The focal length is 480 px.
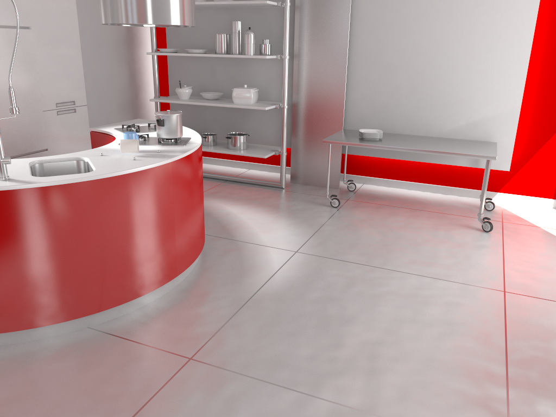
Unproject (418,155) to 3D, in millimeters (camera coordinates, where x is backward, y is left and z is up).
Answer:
(-5069, -1478, 557)

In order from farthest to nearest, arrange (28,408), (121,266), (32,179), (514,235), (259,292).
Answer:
(514,235), (259,292), (121,266), (32,179), (28,408)

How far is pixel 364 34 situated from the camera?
4.93m

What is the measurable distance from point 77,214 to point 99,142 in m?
1.52

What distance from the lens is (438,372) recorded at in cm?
242

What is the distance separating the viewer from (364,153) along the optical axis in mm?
5295

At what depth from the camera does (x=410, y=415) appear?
2.13 m

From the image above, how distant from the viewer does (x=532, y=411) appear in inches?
85.3

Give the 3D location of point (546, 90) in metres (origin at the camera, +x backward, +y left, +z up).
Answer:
(-4.70, -2.62, 1.15)

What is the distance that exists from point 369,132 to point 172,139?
2.18 meters

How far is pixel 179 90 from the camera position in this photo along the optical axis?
5452 millimetres

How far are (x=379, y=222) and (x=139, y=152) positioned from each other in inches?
92.8

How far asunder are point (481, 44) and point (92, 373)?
428 cm

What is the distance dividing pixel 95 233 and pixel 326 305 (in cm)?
143

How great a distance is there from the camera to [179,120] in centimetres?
330

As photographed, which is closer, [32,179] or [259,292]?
[32,179]

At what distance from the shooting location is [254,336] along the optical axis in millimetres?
2678

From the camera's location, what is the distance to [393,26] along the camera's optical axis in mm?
4801

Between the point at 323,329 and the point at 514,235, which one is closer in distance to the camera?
the point at 323,329

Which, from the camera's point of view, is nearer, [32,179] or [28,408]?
[28,408]

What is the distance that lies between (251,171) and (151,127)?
7.86 feet

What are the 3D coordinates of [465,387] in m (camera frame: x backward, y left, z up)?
(-2.31, -0.90, -0.86)

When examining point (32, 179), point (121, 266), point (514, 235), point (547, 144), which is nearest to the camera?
point (32, 179)
